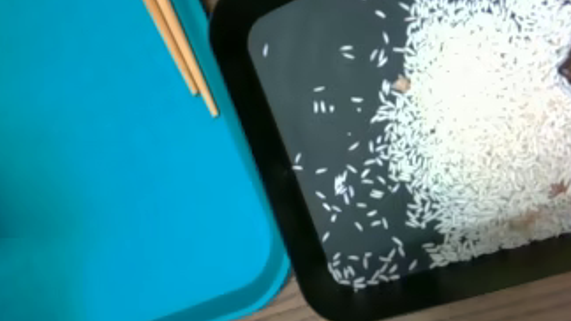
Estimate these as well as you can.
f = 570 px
please estimate depth for the spot at (395, 311)
Answer in mm.

313

At what distance from the camera does the spot at (43, 25) appear (mm)?

367

Find the depth of the spot at (185, 159). Answer in mm.

351

Could you estimate how far the spot at (219, 207) is from the camera (mm)?

347

The spot at (231, 171) closer than 720 millimetres to the lens?

Yes.

Roughly how far is the spot at (311, 251) from the spot at (185, 159) in the actual scene (mm)?

94

The spot at (311, 251) is how far from the camera (mm)?

333

